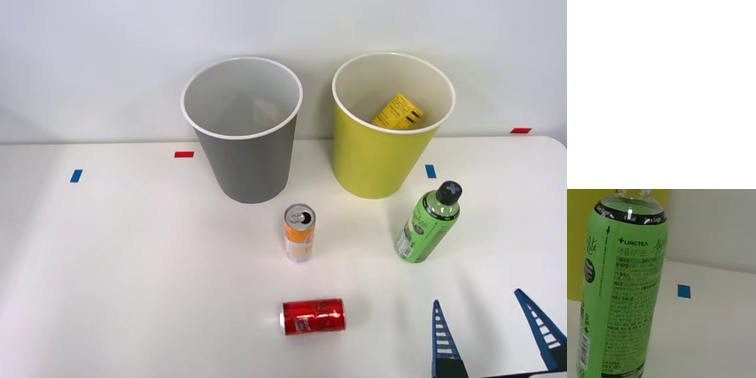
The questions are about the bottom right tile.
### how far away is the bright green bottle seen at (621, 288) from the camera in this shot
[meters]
0.252

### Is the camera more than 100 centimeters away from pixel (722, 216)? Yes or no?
No

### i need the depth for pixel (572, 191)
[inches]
14.0

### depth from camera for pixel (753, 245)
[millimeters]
586

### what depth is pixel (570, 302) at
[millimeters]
427

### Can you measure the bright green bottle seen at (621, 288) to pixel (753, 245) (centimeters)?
39.0

